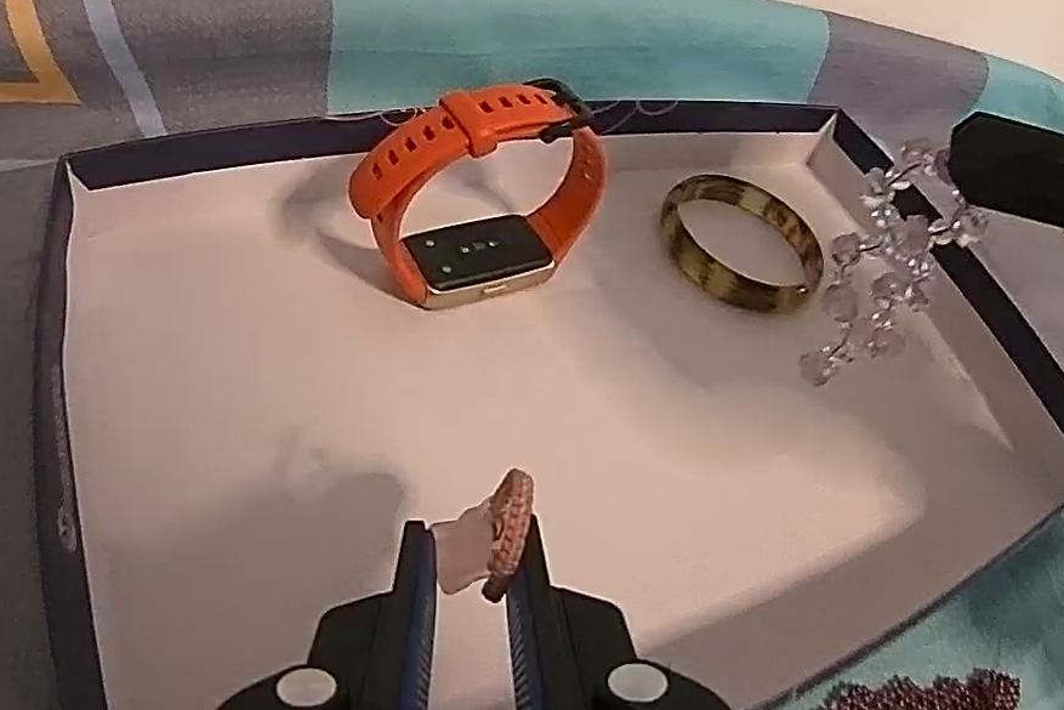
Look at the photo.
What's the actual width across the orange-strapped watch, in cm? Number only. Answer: 6.6
